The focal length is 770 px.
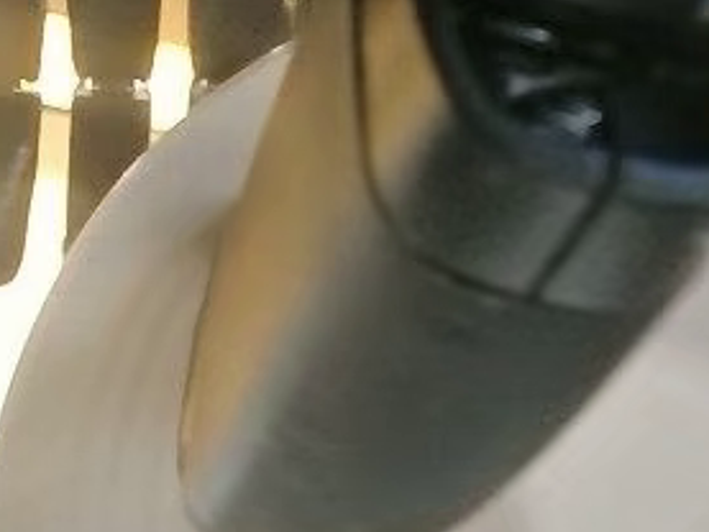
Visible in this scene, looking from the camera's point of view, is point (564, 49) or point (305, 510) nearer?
point (564, 49)

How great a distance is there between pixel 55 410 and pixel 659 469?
10.6cm

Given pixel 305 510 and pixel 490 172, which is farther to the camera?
pixel 305 510

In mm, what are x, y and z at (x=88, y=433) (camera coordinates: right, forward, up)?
(-36, 105, -23)

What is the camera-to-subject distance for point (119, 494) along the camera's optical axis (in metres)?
0.11

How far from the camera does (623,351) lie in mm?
68

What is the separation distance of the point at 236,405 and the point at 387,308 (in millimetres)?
25

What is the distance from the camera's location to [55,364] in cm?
9.8

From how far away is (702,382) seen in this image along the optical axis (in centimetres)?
15.3

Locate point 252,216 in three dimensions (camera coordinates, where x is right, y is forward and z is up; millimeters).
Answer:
(-10, 77, 5)

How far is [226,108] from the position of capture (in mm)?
97

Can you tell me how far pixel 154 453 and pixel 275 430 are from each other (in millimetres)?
42

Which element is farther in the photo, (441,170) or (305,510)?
(305,510)

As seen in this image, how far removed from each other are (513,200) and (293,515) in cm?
4.9

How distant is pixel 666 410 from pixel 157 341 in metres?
0.09

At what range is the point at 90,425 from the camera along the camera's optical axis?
0.10 meters

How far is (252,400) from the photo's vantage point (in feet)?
0.25

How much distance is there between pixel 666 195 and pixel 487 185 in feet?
0.04

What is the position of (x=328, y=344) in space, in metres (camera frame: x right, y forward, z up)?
(-0.002, 0.067, -0.006)

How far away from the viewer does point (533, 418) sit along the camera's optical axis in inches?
2.82

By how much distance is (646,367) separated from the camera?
152 millimetres
